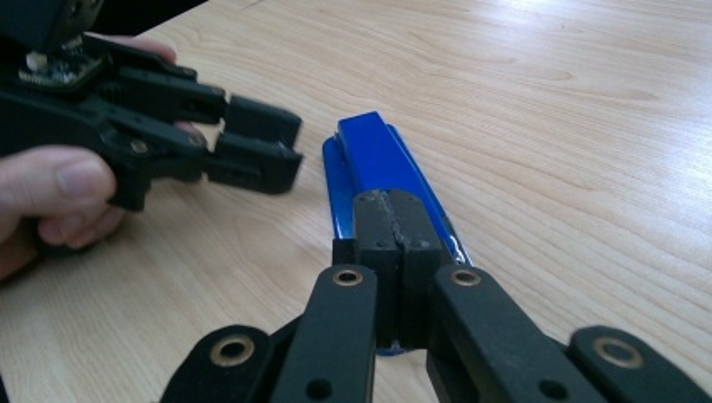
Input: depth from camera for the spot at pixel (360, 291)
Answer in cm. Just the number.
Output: 6.7
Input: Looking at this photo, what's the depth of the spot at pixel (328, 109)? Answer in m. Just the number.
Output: 0.268
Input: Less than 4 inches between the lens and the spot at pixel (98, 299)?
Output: No
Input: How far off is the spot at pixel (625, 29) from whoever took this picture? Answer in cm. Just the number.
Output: 27.8
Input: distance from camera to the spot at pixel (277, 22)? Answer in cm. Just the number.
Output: 37.9
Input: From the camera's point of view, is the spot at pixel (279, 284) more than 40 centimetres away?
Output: No
